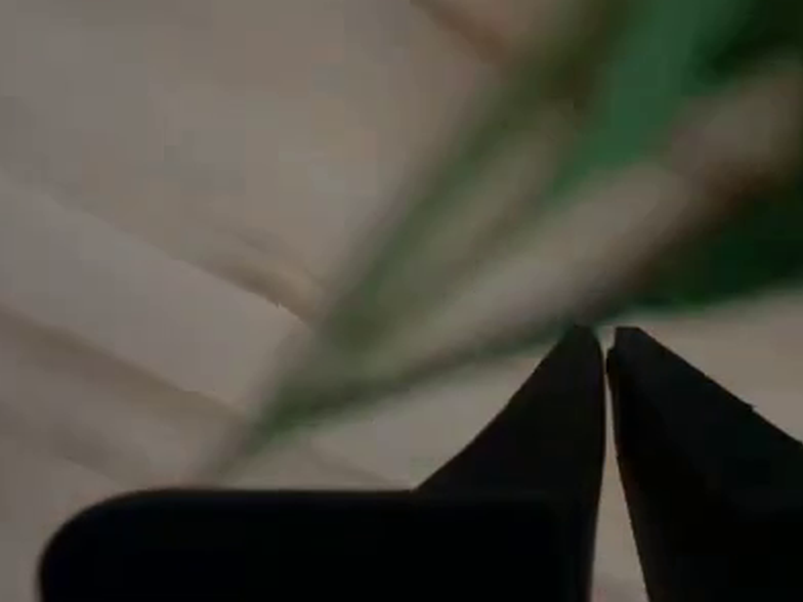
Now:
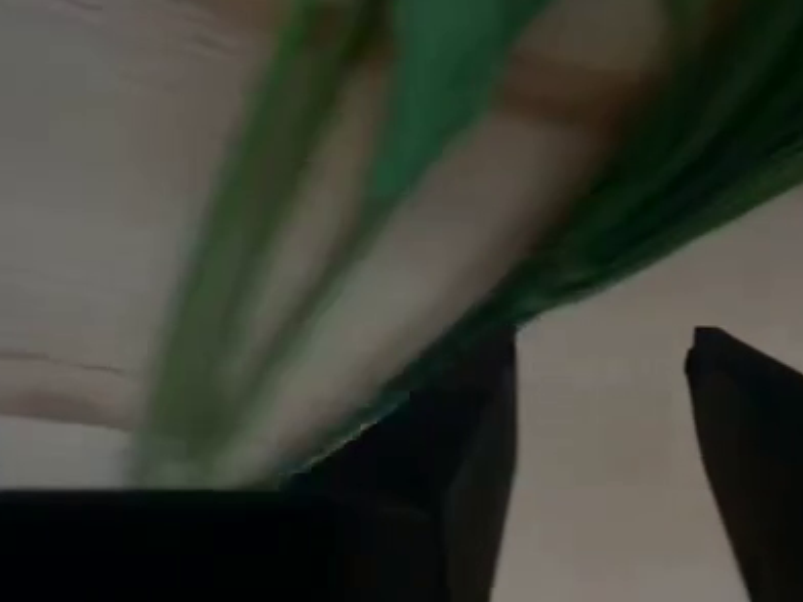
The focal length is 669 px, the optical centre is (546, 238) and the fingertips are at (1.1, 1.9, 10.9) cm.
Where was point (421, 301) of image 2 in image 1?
[546, 285]
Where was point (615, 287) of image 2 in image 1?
[693, 312]
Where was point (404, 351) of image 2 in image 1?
[522, 316]
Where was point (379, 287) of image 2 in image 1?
[518, 266]
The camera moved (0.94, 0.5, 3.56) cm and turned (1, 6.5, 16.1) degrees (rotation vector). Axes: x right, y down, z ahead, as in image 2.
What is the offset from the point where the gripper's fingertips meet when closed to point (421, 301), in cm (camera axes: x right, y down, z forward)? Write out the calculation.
Same point in image 1: (546, 285)
Lens distortion: small
Without the rotation = (546, 285) rotated by (-1, -6.5, -16.1) degrees = (486, 306)
Shift in x = 486 - 421 = 65 px
Pixels from centre = 486 - 546 = -60 px
Depth = (focal length × move right - pixels from centre × move ahead) / shift = (669 × 0.94 - (-60) × 3.56) / 65 = (628.86 - (-213.6)) / 65 = 842.46 / 65 = 13.0 cm
Right of the camera = (x - centre x) × depth / focal length = (421 - 546) × 13.0 / 669 = -2.4 cm
Down from the camera = (y - centre y) × depth / focal length = (301 - 238) × 13.0 / 669 = 1.2 cm
Offset = (right, down, depth) - fingertips = (-2.4, 1.2, 13.0) - (1.1, 1.9, 10.9) = (-3.5, -0.7, 2.1) cm
Would closing now pinch that exact spot? no
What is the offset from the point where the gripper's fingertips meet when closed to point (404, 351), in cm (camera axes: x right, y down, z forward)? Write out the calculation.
Same point in image 1: (522, 316)
Lens distortion: small
Without the rotation = (522, 316) rotated by (-1, -6.5, -16.1) degrees = (471, 343)
Shift in x = 471 - 404 = 67 px
Pixels from centre = 471 - 546 = -75 px
Depth = (focal length × move right - pixels from centre × move ahead) / shift = (669 × 0.94 - (-75) × 3.56) / 67 = (628.86 - (-267)) / 67 = 895.86 / 67 = 13.4 cm
Right of the camera = (x - centre x) × depth / focal length = (404 - 546) × 13.4 / 669 = -2.8 cm
Down from the camera = (y - centre y) × depth / focal length = (351 - 238) × 13.4 / 669 = 2.3 cm
Offset = (right, down, depth) - fingertips = (-2.8, 2.3, 13.4) - (1.1, 1.9, 10.9) = (-3.9, 0.4, 2.5) cm
Would closing now pinch that exact spot? no
